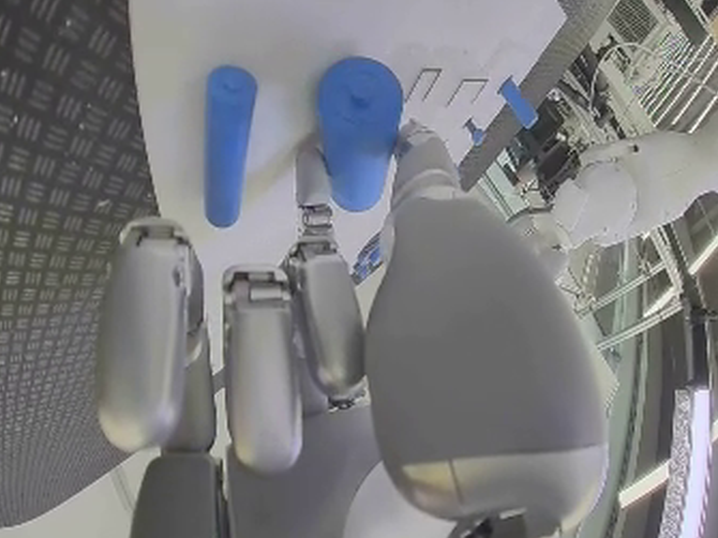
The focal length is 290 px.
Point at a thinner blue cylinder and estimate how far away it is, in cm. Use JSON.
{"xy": [228, 142], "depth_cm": 7.6}
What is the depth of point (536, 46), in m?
0.25
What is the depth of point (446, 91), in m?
0.15
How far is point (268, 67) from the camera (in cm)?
8.7
